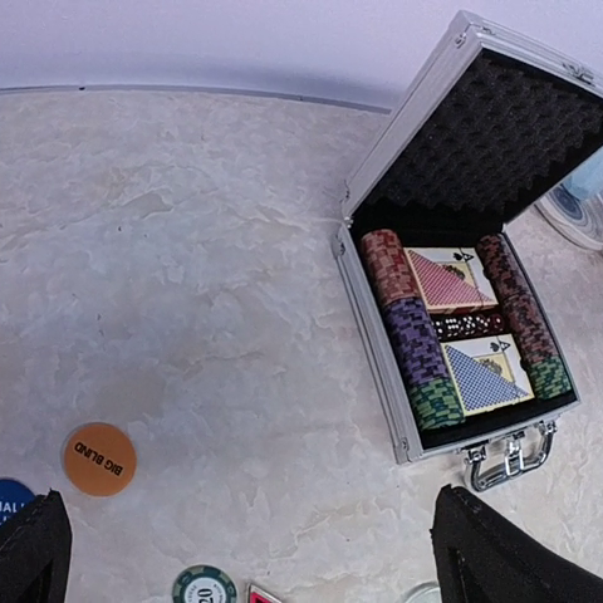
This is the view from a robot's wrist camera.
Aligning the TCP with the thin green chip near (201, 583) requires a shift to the left.
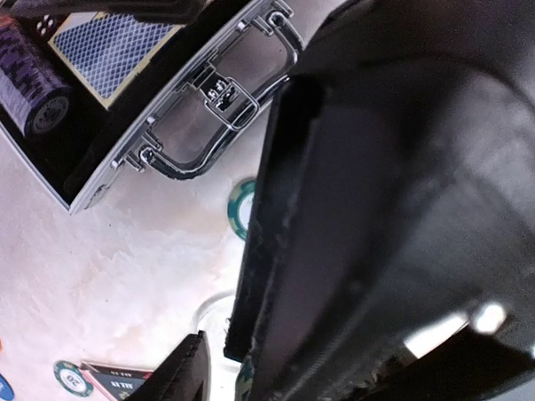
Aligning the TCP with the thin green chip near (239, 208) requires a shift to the left.
